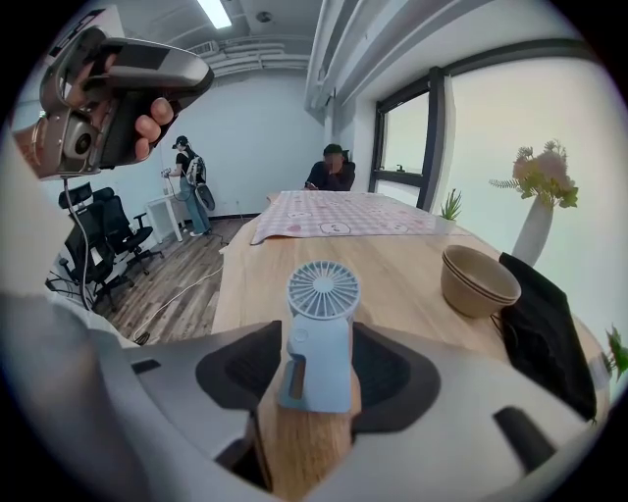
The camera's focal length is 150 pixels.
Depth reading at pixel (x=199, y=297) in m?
Roughly 1.0 m.

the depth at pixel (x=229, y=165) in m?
Roughly 2.3 m.

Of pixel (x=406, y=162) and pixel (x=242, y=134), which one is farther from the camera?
Pixel (x=242, y=134).

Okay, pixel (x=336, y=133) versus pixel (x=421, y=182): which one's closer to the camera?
Pixel (x=421, y=182).

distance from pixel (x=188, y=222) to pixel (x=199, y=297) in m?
Roughly 2.6 m.

